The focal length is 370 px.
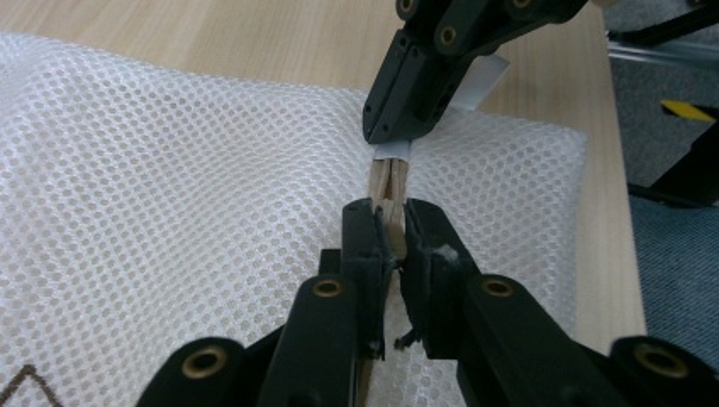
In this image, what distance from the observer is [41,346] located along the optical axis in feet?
0.380

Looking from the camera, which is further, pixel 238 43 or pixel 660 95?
pixel 660 95

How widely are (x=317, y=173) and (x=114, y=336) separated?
87 millimetres

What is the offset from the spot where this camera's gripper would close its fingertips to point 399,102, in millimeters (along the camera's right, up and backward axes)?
(4, 41, -9)

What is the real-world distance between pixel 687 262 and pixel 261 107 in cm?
20.7

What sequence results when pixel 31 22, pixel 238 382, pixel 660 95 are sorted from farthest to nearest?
pixel 660 95 > pixel 31 22 > pixel 238 382

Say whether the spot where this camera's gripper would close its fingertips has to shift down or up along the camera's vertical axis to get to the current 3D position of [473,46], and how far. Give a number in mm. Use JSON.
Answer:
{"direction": "up", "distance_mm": 51}

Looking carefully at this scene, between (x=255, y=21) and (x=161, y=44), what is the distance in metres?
0.045

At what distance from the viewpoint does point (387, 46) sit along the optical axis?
0.578ft

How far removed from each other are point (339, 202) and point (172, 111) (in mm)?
81

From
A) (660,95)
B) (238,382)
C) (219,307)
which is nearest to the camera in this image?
(238,382)

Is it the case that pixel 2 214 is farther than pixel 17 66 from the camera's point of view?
No

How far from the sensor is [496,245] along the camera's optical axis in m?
0.130

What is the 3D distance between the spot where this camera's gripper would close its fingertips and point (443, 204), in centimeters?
3.1

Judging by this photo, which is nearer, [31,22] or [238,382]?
[238,382]

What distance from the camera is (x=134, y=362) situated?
115 mm

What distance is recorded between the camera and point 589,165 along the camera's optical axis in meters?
0.155

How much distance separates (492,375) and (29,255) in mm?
151

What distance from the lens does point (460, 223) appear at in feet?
0.436

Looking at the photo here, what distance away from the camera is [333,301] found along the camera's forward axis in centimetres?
6.6

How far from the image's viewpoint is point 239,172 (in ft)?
0.467

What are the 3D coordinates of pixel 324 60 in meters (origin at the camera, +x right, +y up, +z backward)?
(-0.016, 0.067, -0.171)

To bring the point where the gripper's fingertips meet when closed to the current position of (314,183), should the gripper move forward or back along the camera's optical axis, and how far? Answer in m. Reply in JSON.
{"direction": "forward", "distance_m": 0.026}

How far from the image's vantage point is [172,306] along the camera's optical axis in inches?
4.78

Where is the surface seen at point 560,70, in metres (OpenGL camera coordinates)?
(0.096, 0.064, -0.175)

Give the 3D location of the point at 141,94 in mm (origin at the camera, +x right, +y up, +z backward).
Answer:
(-91, 46, -152)

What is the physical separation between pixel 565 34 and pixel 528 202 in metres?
0.108
